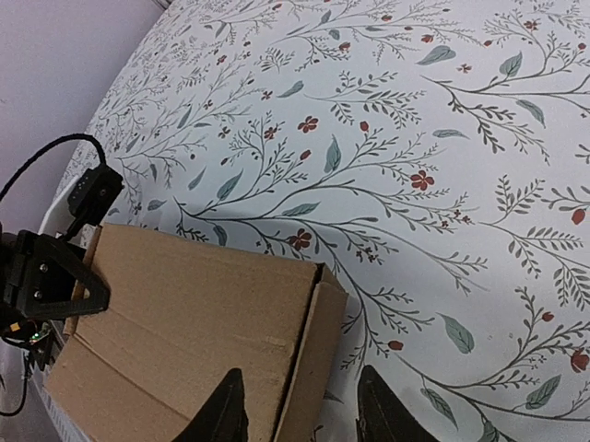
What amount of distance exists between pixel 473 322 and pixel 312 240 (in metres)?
0.11

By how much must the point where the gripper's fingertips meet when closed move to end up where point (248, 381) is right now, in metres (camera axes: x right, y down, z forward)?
(-0.022, 0.019, 0.032)

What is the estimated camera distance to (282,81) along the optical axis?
28.0 cm

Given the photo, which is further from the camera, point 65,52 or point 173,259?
point 65,52

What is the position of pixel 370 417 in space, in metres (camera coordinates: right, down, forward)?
(0.021, 0.056, 0.075)

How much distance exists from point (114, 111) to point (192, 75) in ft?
0.72

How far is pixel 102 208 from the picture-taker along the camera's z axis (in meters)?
0.25

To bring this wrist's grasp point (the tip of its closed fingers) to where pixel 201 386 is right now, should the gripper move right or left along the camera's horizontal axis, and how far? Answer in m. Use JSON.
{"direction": "left", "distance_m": 0.047}

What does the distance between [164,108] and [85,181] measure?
0.623ft

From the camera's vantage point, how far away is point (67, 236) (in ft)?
0.75

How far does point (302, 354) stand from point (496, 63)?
236 mm

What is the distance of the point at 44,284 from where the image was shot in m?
0.18

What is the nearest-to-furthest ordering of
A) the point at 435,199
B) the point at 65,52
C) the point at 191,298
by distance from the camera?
the point at 191,298 → the point at 435,199 → the point at 65,52

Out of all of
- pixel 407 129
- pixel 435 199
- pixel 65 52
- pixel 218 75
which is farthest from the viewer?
pixel 65 52

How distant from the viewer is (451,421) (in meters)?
0.13

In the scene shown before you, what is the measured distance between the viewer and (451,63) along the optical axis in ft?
0.66

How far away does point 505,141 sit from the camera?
16.5cm

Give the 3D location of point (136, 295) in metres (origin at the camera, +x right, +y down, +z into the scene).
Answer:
(-0.095, 0.046, 0.168)

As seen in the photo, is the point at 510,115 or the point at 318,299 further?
the point at 510,115

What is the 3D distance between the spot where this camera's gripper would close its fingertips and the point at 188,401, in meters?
0.08

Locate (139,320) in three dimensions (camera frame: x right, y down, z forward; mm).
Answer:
(-91, 59, 160)

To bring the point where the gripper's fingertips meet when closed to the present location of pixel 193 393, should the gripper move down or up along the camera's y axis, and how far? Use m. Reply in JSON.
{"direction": "down", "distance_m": 0.033}

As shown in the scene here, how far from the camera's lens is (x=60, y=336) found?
33.0 centimetres

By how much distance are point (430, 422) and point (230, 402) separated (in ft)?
0.40

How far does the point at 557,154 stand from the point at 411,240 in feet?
0.37

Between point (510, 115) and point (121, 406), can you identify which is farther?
point (510, 115)

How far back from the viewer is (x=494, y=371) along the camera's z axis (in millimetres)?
127
